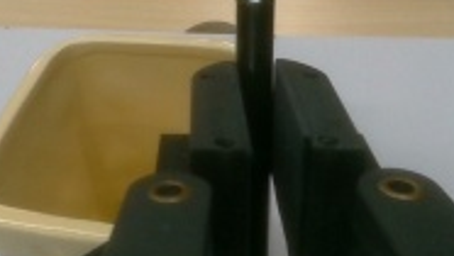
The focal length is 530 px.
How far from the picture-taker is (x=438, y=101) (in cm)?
30.4

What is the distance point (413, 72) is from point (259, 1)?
261mm

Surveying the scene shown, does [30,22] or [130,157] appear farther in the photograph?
[30,22]

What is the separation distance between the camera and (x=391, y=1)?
392 mm

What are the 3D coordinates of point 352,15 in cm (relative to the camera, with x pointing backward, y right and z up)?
(-38.4, 9.1, 8.2)

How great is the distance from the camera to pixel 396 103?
1.000 ft

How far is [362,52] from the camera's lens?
0.334 meters

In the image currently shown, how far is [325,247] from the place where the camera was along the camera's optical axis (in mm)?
79

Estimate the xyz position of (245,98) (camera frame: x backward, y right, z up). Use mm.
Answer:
(-90, 3, 5)

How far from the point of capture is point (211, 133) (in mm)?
77

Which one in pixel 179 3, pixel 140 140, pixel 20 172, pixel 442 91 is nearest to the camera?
pixel 20 172

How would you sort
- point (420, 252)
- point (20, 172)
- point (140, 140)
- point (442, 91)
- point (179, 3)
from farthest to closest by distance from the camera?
point (179, 3)
point (442, 91)
point (140, 140)
point (20, 172)
point (420, 252)

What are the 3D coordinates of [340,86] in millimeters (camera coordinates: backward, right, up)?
(-318, 67, 25)

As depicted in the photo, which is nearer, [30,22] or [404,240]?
[404,240]

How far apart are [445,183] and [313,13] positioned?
0.167 meters

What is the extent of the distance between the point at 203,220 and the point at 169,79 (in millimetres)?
139

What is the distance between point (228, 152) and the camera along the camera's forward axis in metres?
0.073

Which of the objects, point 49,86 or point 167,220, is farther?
point 49,86

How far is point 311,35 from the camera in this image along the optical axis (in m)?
0.349

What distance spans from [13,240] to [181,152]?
8.6cm

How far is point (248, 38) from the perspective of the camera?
8.5cm

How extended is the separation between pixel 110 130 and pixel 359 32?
8.59 inches

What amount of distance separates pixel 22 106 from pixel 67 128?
0.097ft
